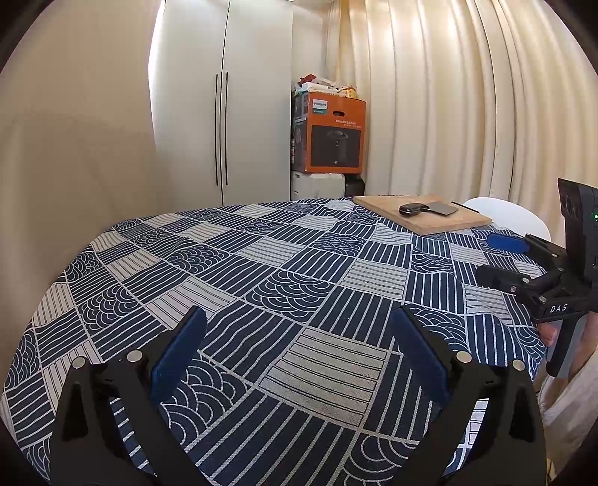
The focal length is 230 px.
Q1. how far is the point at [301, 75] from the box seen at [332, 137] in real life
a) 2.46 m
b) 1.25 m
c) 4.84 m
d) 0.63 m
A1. d

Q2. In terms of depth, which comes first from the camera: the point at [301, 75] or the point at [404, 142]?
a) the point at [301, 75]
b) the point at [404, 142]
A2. b

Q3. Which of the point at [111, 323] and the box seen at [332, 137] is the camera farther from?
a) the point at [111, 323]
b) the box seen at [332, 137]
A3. b

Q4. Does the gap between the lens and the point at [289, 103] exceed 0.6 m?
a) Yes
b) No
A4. a

